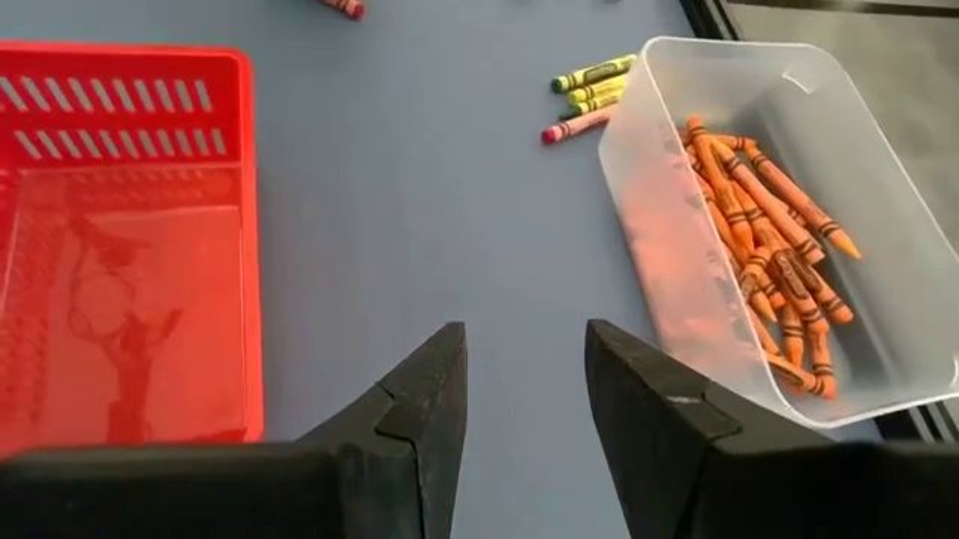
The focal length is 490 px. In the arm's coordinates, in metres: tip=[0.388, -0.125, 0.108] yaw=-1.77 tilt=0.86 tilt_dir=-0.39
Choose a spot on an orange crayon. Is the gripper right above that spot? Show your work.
Orange crayon: at (797, 199)
Spot straight below the gripper: (445, 423)
Offset right in the image ~ 0.195 m
Offset up in the image ~ 0.128 m
Image right, in the arm's axes = (cos(yaw), sin(yaw)) = (cos(-1.77), sin(-1.77)) = (-0.198, -0.980)
Image up, in the arm's axes = (-sin(yaw), cos(yaw)) = (0.980, -0.198)
Move = offset right * image right + offset up * image up = 0.195 * (-0.198, -0.980) + 0.128 * (0.980, -0.198) = (0.087, -0.216) m
Goal = tip + move = (0.388, -0.125) + (0.087, -0.216) = (0.475, -0.341) m
Length of the move = sqrt(0.087**2 + (-0.216)**2) = 0.233 m
Lined up (within 0.02 m)? 0.233 >= 0.02, so no
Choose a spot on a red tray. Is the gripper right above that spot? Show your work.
Red tray: at (131, 357)
Spot straight below the gripper: (445, 423)
Offset right in the image ~ -0.124 m
Offset up in the image ~ 0.019 m
Image right, in the arm's axes = (cos(yaw), sin(yaw)) = (cos(-1.77), sin(-1.77)) = (-0.198, -0.980)
Image up, in the arm's axes = (-sin(yaw), cos(yaw)) = (0.980, -0.198)
Move = offset right * image right + offset up * image up = -0.124 * (-0.198, -0.980) + 0.019 * (0.980, -0.198) = (0.043, 0.118) m
Goal = tip + move = (0.388, -0.125) + (0.043, 0.118) = (0.431, -0.007) m
Length of the move = sqrt(0.043**2 + 0.118**2) = 0.126 m
Lined up (within 0.02 m)? 0.126 >= 0.02, so no
